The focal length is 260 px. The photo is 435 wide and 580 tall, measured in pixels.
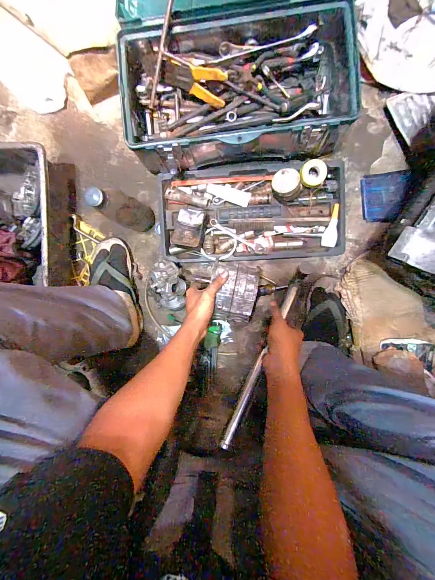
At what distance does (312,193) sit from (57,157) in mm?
640

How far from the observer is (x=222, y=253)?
640 millimetres

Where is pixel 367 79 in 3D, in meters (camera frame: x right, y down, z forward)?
(0.336, -0.473, 0.592)

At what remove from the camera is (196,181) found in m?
0.631

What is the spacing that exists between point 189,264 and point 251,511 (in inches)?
19.18

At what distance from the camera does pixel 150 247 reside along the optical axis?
68.1 centimetres

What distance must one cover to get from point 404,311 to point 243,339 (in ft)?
1.257

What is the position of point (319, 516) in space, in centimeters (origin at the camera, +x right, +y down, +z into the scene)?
(11.9, 26.4, 30.8)

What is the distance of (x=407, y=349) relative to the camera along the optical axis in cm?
59.5

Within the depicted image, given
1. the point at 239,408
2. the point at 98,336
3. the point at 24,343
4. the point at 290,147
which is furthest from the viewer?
the point at 290,147

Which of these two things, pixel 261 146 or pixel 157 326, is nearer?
pixel 261 146

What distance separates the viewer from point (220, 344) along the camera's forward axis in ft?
2.180

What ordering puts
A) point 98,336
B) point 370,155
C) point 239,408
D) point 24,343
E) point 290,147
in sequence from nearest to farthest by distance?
point 24,343
point 239,408
point 98,336
point 290,147
point 370,155

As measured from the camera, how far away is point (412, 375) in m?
0.584

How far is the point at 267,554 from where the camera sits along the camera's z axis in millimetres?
304

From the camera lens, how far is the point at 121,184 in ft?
2.280

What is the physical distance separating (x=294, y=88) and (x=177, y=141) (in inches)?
12.29

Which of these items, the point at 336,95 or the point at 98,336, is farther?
the point at 336,95

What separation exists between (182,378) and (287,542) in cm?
23.5

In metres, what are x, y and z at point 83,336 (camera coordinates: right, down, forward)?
(-0.240, 0.084, 0.473)

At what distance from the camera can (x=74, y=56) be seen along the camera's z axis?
0.535 metres

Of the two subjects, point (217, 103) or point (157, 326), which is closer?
point (217, 103)

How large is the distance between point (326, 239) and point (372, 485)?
18.40 inches
